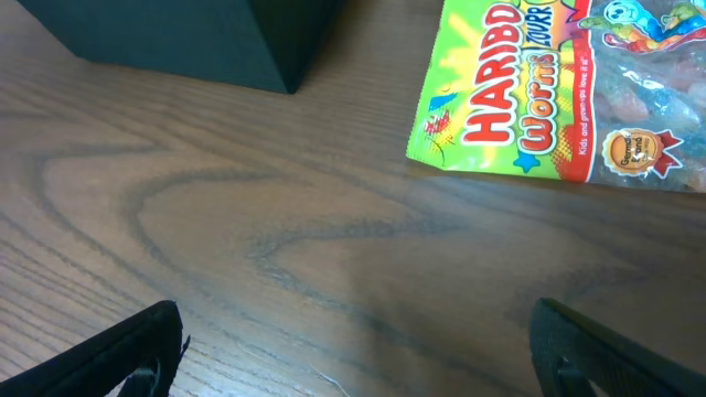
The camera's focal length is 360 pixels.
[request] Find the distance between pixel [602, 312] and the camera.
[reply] Depth: 15.7 cm.
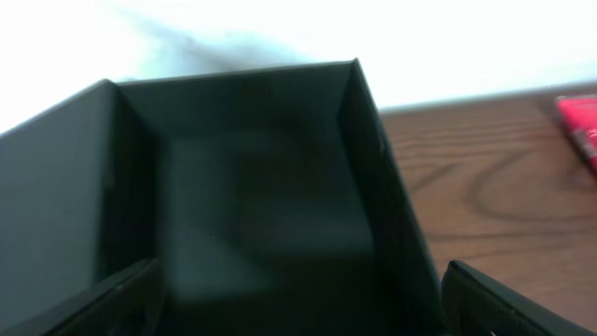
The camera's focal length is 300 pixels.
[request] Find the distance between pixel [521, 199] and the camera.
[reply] Depth: 28.5 cm.
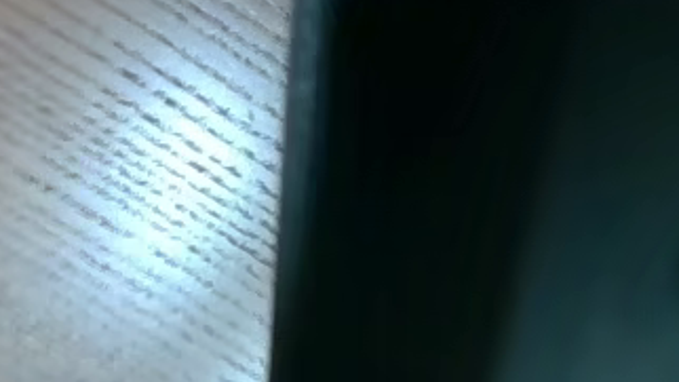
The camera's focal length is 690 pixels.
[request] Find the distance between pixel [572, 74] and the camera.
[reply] Depth: 10.8 cm.
